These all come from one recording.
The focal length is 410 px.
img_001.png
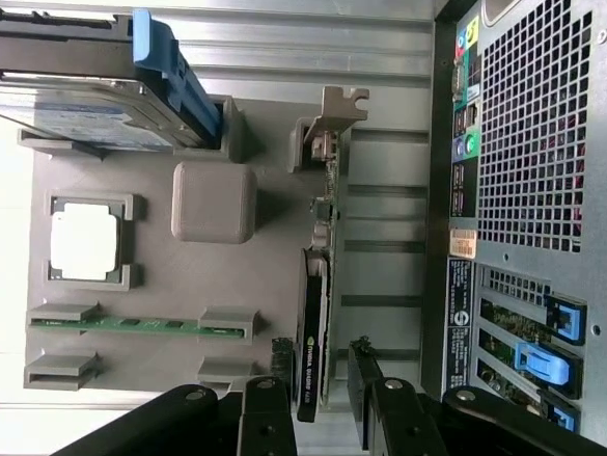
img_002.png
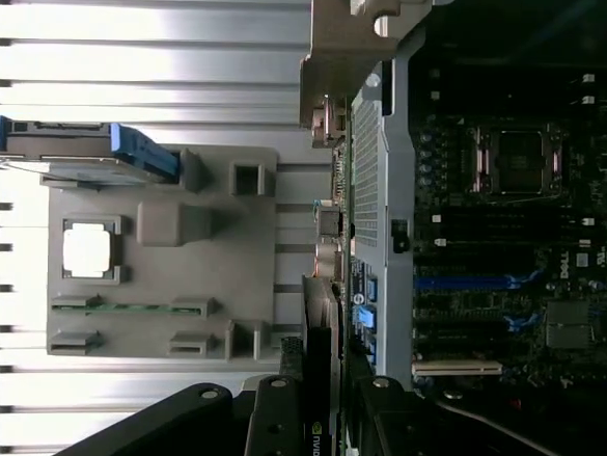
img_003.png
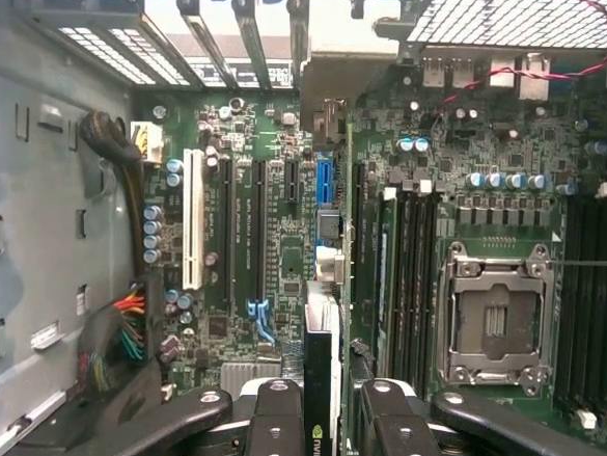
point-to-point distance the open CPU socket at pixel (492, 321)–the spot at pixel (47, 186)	264 mm
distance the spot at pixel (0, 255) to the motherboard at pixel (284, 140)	163 mm
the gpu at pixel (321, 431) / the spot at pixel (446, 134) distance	205 mm
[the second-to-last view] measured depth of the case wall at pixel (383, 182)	250 mm
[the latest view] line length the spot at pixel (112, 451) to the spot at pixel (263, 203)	193 mm
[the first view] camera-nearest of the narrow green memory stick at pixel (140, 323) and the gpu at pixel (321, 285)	The gpu
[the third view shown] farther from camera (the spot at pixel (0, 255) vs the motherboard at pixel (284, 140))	The motherboard at pixel (284, 140)
